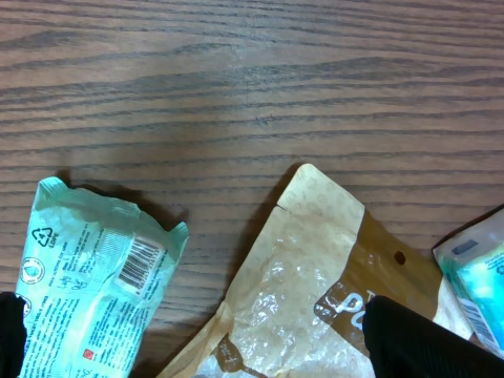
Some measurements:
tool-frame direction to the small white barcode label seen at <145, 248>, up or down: Down
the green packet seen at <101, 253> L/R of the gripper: Left
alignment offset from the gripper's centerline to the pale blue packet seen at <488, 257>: Right: 0.142 meters, then down: 0.030 meters
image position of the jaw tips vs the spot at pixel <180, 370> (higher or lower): Higher
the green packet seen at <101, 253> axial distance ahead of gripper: 0.066 meters
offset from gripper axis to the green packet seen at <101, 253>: Left: 0.049 meters, then down: 0.027 meters
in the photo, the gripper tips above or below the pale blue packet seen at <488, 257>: Below
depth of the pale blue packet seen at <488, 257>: 0.167 meters
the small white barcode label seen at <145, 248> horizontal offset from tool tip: Left: 0.028 meters
